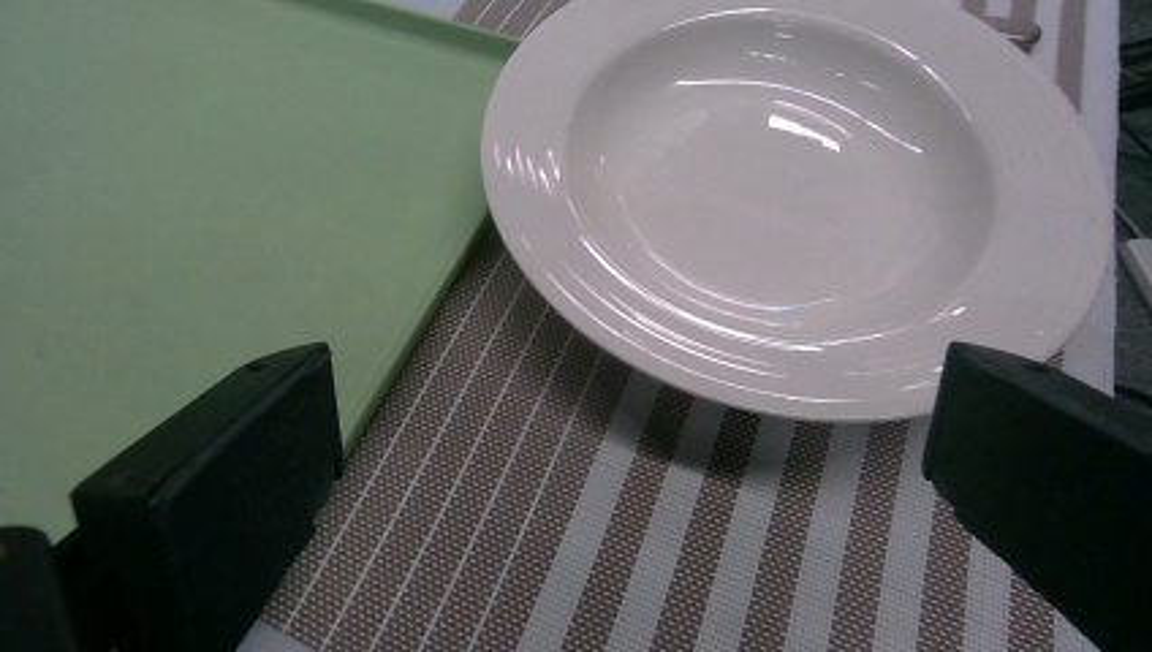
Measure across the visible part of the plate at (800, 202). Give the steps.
Physical size ≈ 20.4 cm
Edge pixels: (493, 210), (1109, 210)
Size in the image = 1109 − 493 = 616 px
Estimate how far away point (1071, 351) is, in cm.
20.6
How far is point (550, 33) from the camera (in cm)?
23.6
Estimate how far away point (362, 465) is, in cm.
18.9
